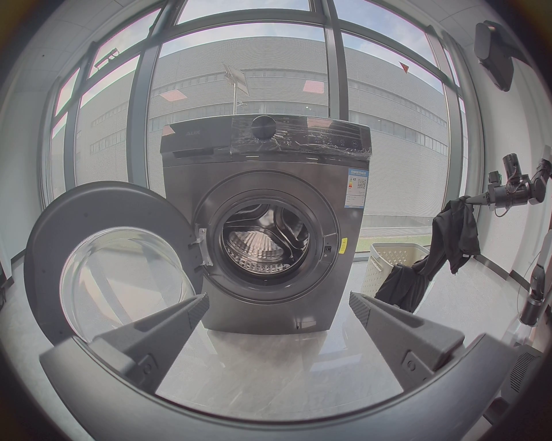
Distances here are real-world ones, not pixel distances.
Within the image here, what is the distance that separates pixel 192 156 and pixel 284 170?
0.800 ft

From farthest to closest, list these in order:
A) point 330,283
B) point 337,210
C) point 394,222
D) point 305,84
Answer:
point 394,222 → point 305,84 → point 330,283 → point 337,210

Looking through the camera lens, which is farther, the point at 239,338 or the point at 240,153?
the point at 239,338

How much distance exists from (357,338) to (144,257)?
861 mm

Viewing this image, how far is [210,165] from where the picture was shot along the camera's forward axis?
0.352 metres

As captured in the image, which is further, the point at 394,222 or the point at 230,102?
the point at 394,222

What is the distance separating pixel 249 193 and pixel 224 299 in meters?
0.395

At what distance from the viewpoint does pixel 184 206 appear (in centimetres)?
38.7

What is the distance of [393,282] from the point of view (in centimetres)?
50.0

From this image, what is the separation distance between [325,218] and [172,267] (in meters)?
0.404

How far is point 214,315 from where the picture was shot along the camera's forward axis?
52.5 cm

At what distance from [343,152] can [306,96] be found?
0.860m

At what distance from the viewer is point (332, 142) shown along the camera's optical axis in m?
0.336

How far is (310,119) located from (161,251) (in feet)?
1.532

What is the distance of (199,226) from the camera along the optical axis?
414mm

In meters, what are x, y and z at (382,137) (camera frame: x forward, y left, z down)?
(0.904, -0.823, -0.635)

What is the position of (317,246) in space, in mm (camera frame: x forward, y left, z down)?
(442, -126, 83)

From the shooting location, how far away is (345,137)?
0.335 meters

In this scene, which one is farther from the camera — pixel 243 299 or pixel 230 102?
pixel 230 102

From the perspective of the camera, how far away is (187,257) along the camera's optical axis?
0.356m

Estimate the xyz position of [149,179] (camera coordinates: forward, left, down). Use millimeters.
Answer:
(984, 1054, -336)

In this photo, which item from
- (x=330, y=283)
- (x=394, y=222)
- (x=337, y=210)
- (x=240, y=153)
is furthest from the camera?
(x=394, y=222)

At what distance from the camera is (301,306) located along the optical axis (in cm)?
51.0
